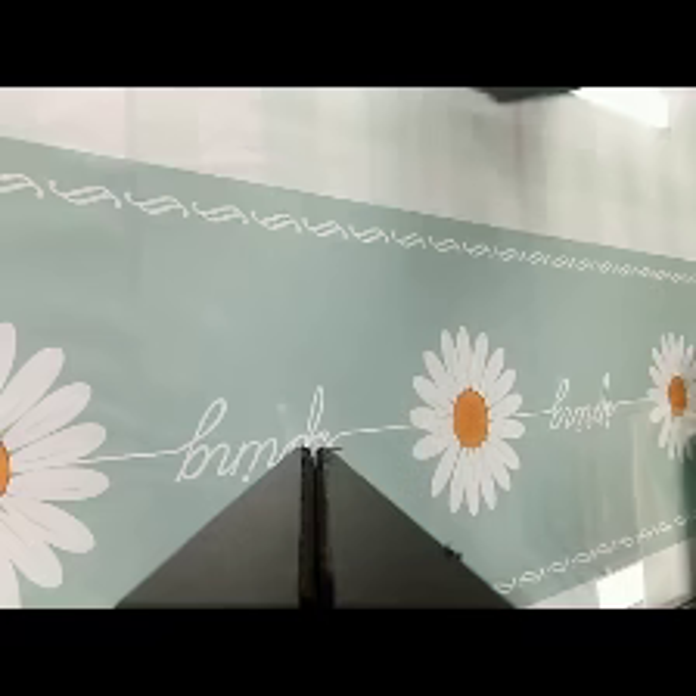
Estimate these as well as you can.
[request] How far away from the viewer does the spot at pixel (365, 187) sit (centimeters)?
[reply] Around 43.5 centimeters
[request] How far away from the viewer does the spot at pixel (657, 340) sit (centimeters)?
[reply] Around 66.5 centimeters
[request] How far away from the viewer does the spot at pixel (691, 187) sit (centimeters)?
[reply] Around 73.9 centimeters
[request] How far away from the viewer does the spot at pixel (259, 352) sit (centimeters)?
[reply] Around 37.7 centimeters
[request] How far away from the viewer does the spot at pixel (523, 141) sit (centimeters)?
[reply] Around 54.8 centimeters
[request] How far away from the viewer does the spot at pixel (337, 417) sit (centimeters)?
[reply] Around 40.8 centimeters
